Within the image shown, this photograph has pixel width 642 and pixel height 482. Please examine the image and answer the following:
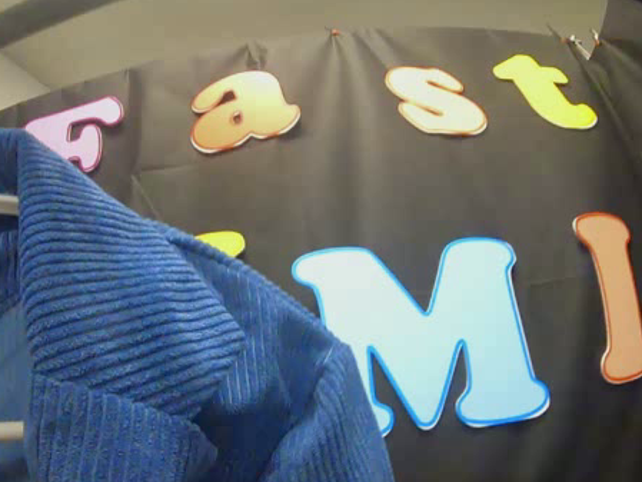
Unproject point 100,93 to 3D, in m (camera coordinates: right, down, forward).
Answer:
(-0.482, -0.428, 0.974)

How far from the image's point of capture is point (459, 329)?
0.633 m

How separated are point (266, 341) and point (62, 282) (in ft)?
0.264

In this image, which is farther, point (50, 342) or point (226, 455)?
point (226, 455)

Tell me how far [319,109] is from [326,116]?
2.8 centimetres

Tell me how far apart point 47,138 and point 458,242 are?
88.8 cm

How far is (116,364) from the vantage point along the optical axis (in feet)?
0.335

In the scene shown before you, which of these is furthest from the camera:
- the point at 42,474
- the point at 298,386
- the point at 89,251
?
the point at 298,386

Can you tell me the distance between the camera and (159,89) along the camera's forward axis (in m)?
0.969

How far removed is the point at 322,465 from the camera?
150 millimetres

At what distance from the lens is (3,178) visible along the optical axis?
13.6 cm

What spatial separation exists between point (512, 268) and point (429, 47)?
0.634 metres

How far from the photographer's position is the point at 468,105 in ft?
2.892

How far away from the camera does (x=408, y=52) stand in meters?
0.992

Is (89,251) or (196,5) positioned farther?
(196,5)

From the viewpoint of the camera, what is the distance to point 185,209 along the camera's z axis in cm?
78.6

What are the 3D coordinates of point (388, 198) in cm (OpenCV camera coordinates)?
(11.5, -8.2, 76.1)

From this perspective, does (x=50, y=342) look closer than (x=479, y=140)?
Yes

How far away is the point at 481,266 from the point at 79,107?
3.034ft

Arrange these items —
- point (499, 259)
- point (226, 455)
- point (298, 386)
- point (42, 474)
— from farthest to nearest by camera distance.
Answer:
point (499, 259)
point (298, 386)
point (226, 455)
point (42, 474)

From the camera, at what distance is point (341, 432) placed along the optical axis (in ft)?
0.529

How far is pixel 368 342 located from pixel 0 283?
54.2 cm

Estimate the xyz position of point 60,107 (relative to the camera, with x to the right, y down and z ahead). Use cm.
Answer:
(-58.9, -40.5, 96.3)
